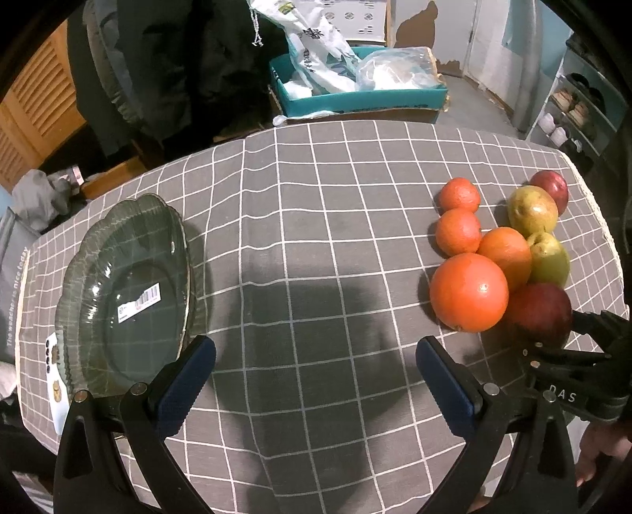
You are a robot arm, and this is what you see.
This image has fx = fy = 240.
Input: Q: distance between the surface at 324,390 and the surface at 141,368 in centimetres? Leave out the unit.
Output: 18.3
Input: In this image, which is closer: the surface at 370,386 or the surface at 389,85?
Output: surface at 370,386
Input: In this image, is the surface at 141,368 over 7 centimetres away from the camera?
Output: Yep.
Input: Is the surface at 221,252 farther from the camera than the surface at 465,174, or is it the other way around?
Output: surface at 465,174
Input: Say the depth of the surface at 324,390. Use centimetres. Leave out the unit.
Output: 15.5
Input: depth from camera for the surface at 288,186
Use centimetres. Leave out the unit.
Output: 22.3
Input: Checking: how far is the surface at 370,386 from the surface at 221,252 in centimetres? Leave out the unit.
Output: 16.3
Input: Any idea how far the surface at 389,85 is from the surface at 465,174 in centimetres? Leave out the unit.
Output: 28.8
